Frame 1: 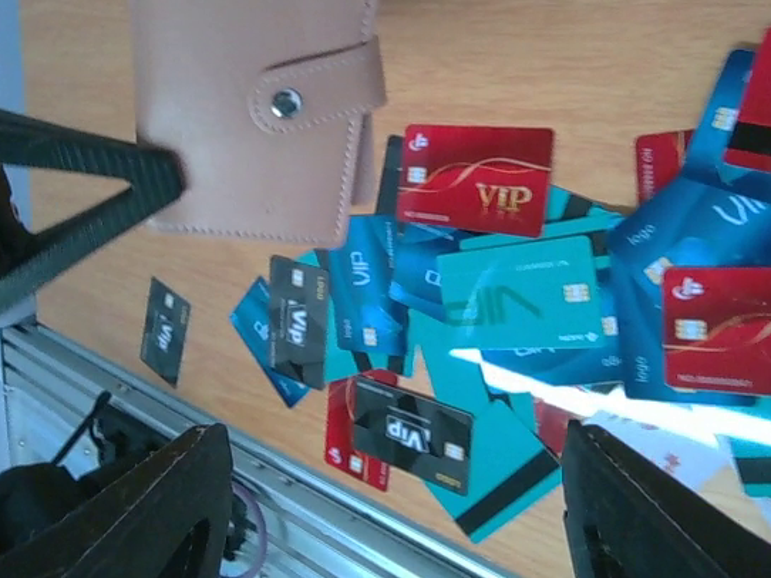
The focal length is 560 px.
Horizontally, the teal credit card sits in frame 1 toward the right.
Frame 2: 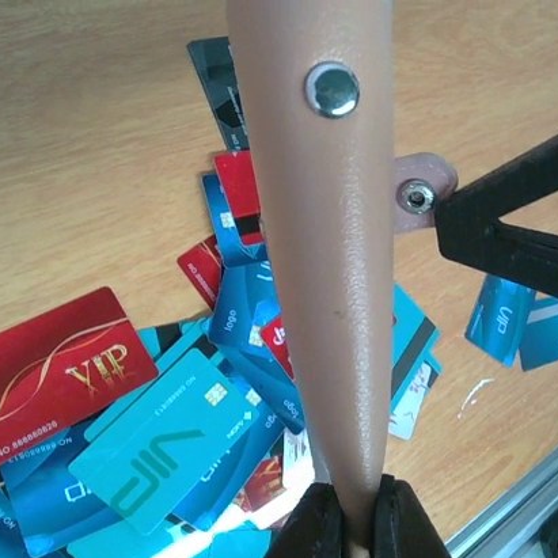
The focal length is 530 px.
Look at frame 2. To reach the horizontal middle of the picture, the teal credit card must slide right.
